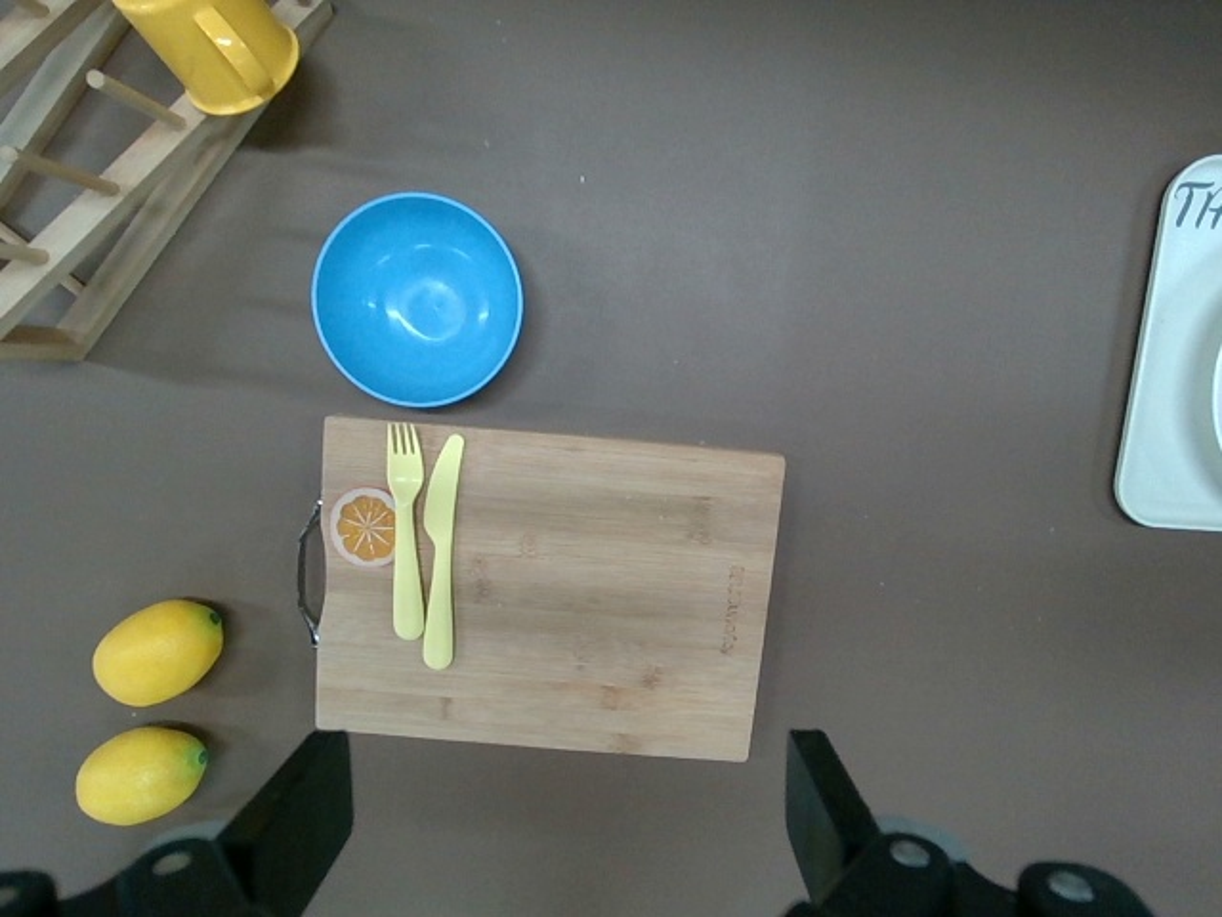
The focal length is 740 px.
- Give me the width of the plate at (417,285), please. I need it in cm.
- 13.3 cm
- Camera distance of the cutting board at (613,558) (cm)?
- 54.0 cm
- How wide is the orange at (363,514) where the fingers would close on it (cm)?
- 4.6 cm
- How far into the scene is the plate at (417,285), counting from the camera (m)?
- 0.508 m
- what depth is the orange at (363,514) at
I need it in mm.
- 528 mm
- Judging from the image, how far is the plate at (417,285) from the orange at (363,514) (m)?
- 0.166 m
